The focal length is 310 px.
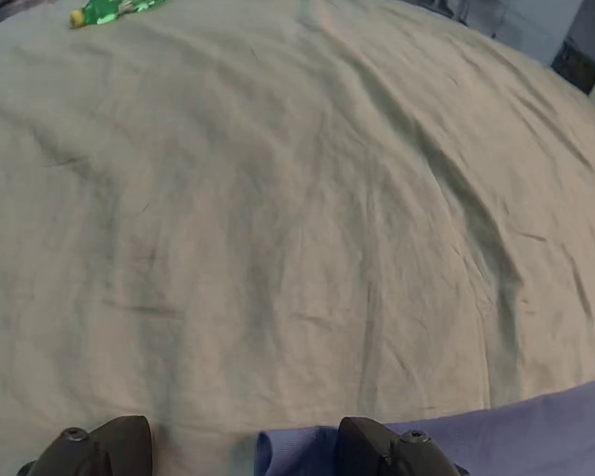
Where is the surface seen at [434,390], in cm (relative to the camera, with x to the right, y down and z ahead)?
(6.2, 6.3, 11.7)

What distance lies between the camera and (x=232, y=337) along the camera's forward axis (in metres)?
0.114

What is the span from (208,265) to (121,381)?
0.198 ft

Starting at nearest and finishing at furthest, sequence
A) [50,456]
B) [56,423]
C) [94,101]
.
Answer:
[50,456] < [56,423] < [94,101]

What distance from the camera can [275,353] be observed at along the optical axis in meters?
0.113

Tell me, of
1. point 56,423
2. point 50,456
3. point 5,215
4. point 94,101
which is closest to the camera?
point 50,456

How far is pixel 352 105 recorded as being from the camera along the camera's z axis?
226 millimetres

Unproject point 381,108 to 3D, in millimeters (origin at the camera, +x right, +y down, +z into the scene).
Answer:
(68, -103, 232)

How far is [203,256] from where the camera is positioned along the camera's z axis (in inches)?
5.18

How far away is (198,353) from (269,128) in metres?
0.142

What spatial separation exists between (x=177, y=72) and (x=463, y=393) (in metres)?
0.293

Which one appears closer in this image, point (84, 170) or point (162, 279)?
point (162, 279)

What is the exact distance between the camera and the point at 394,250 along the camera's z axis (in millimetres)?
151

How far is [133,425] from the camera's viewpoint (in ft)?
0.254

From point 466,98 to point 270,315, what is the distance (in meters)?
0.320

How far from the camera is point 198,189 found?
154 millimetres

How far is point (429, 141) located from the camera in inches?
8.54

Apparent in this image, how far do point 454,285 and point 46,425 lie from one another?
0.195m

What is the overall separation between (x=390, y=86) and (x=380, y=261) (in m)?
0.196

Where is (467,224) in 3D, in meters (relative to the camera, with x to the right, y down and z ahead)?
(0.103, -0.011, 0.173)

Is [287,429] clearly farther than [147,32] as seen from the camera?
No

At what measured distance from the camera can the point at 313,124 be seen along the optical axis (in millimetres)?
202

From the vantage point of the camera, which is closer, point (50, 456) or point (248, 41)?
point (50, 456)
